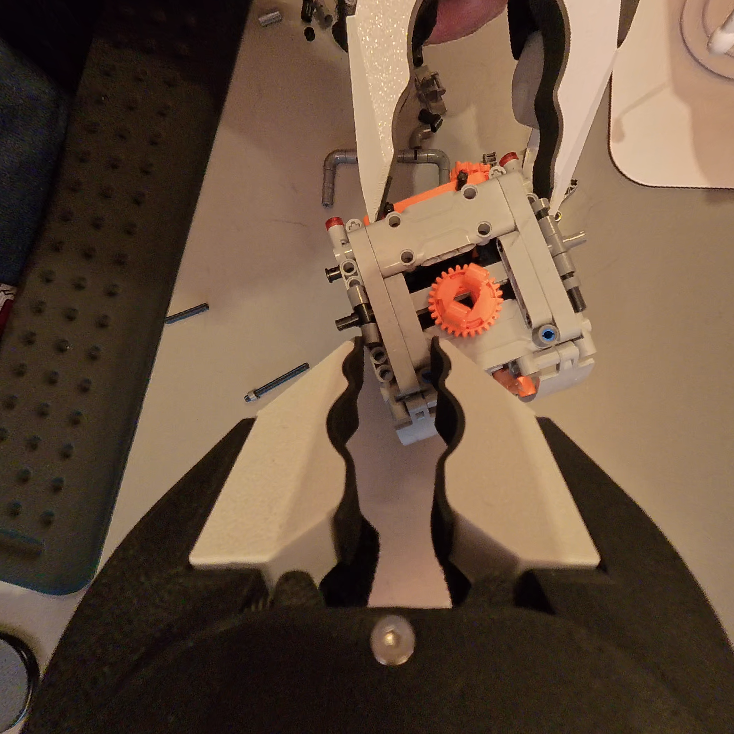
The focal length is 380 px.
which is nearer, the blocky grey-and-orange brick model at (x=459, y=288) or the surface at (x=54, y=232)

the blocky grey-and-orange brick model at (x=459, y=288)

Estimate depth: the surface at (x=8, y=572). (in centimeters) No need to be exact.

25 cm

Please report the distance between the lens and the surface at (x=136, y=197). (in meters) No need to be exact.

0.28 m

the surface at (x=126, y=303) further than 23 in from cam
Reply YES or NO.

NO

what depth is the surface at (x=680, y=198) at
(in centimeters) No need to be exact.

24 cm

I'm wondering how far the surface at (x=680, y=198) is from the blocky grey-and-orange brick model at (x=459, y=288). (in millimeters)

207 mm

